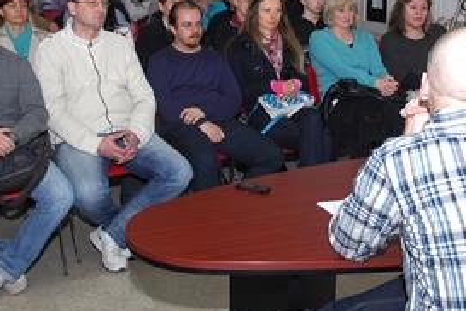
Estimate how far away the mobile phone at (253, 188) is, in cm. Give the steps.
Edge pixels: (235, 184), (270, 190)
Real size across the view ≈ 11.7 cm
Size in the image = √((270 − 235)² + (190 − 184)²) = 36 px
Focal length ≈ 770 px
Distance = focal length × real size / size in the image = 770 × 11.7 / 36 = 250.2 cm
